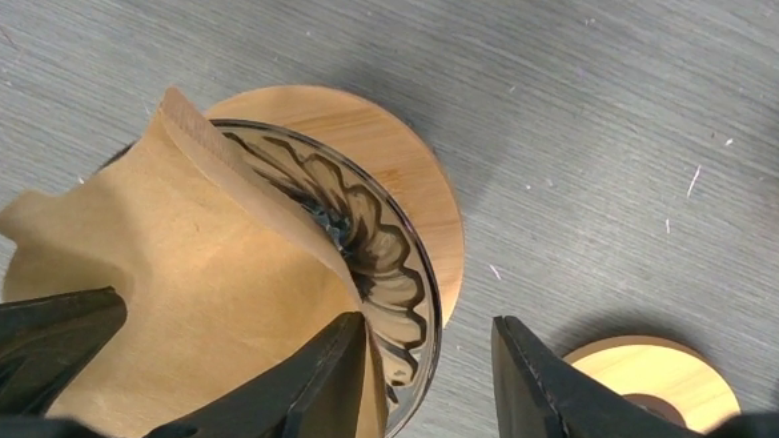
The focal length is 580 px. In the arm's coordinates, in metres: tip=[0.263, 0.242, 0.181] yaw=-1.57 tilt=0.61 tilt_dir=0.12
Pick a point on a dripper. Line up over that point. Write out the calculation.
Dripper: pixel (378, 244)
Where the gripper would land: (428, 310)
Error right in the picture ≈ -0.013 m
Error up in the picture ≈ 0.019 m
Picture right, in the arm's axes = (cos(yaw), sin(yaw)) = (cos(-1.57), sin(-1.57)) = (0.001, -1.000)
Picture up, in the arm's axes = (-sin(yaw), cos(yaw)) = (1.000, 0.001)
Move = error right × picture right + error up × picture up = -0.013 × (0.001, -1.000) + 0.019 × (1.000, 0.001) = (0.019, 0.013) m
Goal = tip + move = (0.263, 0.242) + (0.019, 0.013) = (0.282, 0.255) m
Distance to move = √(0.019² + 0.013²) = 0.023 m
Lined up before the move (within 0.02 m)? 0.023 ≥ 0.02, so no
